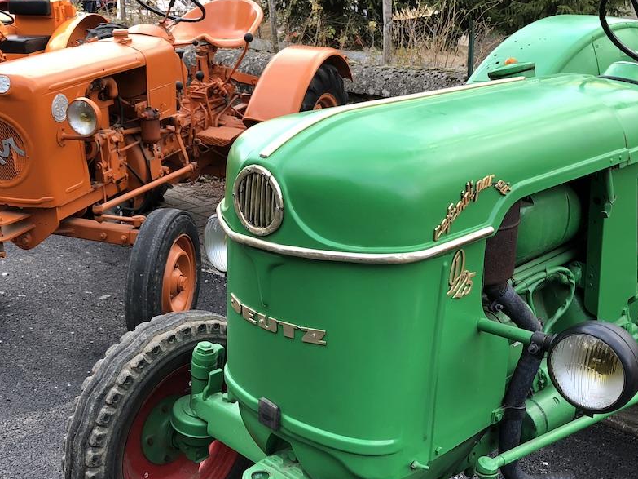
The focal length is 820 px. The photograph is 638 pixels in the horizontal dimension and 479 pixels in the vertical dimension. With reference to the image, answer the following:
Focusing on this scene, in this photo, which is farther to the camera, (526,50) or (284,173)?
(526,50)

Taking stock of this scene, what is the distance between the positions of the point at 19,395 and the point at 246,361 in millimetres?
2139

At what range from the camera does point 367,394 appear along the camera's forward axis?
174cm

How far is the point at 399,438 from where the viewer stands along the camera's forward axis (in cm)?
177

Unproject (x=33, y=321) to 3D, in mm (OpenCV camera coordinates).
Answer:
(-1567, 448, 4444)

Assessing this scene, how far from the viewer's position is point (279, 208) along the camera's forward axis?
1721 mm

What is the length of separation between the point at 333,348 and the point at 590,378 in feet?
1.80

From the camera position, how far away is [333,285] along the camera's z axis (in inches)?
67.4

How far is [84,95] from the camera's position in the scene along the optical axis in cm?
414

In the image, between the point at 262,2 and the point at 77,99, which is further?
the point at 262,2

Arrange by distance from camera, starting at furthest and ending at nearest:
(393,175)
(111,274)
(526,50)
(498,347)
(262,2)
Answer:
(262,2) > (111,274) > (526,50) > (498,347) > (393,175)

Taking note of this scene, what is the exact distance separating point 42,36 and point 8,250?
6.58 feet

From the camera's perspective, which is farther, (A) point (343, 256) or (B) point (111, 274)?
(B) point (111, 274)

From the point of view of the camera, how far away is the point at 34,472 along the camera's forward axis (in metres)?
3.08

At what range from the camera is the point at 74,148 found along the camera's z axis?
4.05 m

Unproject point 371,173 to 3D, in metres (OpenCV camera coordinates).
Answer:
(0.10, -0.13, 1.66)

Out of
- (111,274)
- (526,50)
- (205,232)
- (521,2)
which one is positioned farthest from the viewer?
(521,2)

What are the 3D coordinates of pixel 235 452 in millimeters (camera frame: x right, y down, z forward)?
(-274, 701, 2680)

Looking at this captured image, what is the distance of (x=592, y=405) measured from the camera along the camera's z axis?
1.78m

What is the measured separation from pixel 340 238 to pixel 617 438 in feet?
7.35

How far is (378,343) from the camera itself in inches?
67.4

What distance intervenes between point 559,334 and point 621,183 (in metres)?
0.73

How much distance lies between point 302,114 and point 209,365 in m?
0.81
